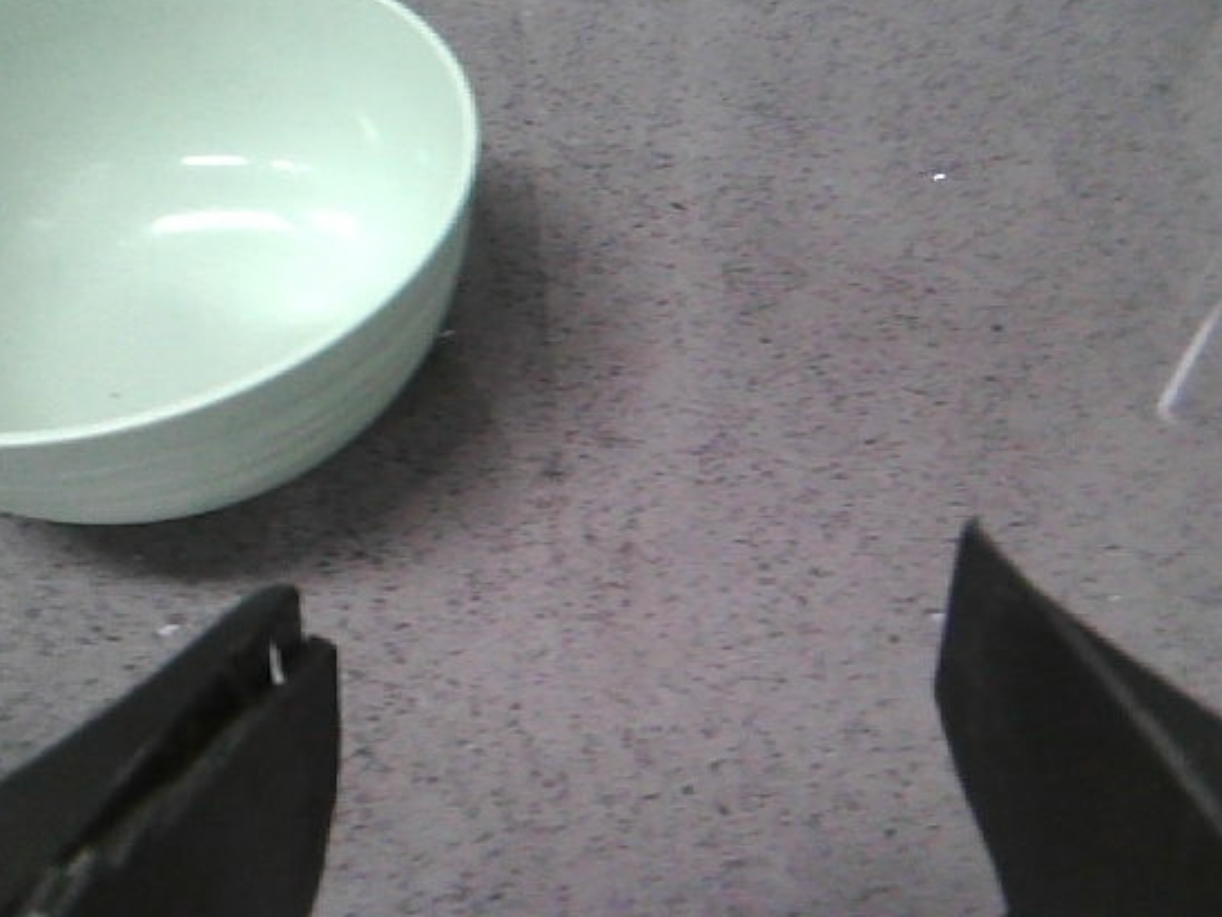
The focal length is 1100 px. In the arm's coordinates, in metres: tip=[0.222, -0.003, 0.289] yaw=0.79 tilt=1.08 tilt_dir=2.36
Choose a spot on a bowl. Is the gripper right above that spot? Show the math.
Bowl: at (150, 206)
Where the gripper would land: below the image
Gap right in the image ≈ -0.164 m
Gap up in the image ≈ 0.238 m
Image right, in the arm's axes = (cos(yaw), sin(yaw)) = (cos(0.79), sin(0.79)) = (0.704, 0.710)
Image up, in the arm's axes = (-sin(yaw), cos(yaw)) = (-0.710, 0.704)
Move = gap right × image right + gap up × image up = -0.164 × (0.704, 0.710) + 0.238 × (-0.710, 0.704) = (-0.284, 0.051) m
Target = tip + move = (0.222, -0.003) + (-0.284, 0.051) = (-0.062, 0.048) m
Length of the move = √((-0.284)² + 0.051²) = 0.289 m
Lined up (within 0.02 m)? 0.289 ≥ 0.02, so no
